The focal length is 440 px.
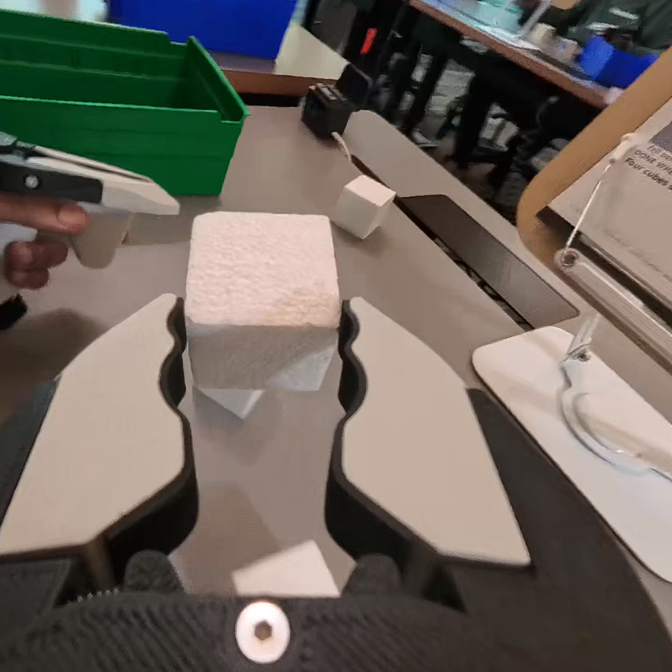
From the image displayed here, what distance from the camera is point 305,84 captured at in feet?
2.49

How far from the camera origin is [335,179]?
2.043 feet

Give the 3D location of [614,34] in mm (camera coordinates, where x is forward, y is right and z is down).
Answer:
(1858, 1017, -1152)

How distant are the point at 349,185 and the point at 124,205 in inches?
12.34

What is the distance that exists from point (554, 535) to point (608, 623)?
0.039ft

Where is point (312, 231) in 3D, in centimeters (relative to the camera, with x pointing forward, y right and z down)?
(15.4, -1.1, -3.7)

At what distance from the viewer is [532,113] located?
1759 millimetres

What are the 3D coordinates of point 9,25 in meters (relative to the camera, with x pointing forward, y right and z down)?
(0.420, -0.359, -0.341)

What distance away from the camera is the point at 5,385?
0.887ft

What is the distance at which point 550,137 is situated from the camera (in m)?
1.78

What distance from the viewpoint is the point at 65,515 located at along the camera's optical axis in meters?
0.06

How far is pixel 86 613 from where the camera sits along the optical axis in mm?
48

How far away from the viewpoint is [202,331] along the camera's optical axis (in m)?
0.13

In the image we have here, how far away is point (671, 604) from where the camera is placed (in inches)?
14.32
